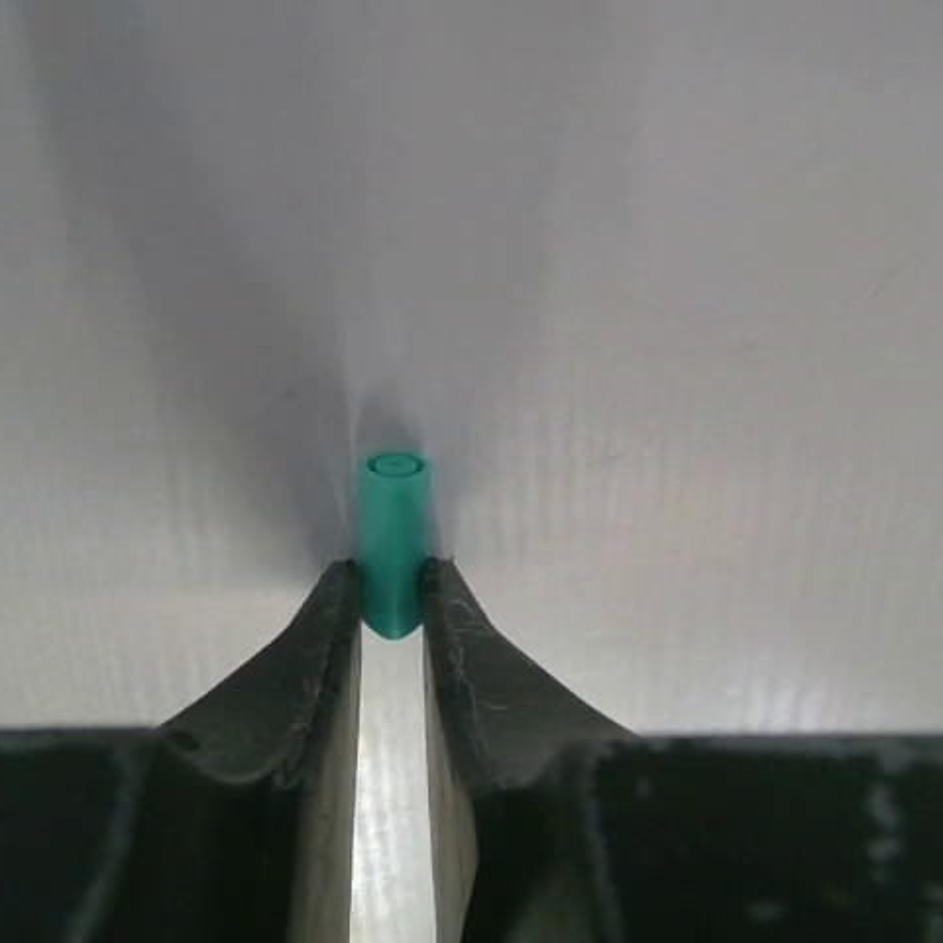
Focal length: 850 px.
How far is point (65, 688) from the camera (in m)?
0.154
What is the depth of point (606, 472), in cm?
14.3
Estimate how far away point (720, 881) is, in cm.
3.1
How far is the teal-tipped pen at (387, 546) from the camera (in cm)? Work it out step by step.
Real size ≈ 1.2 cm
Edge pixels: (358, 546), (429, 546)
Size in the image = 429 - 358 = 71 px
Distance from the camera = focal length × real size / size in the image = 850 × 1.2 / 71 = 14.4 cm
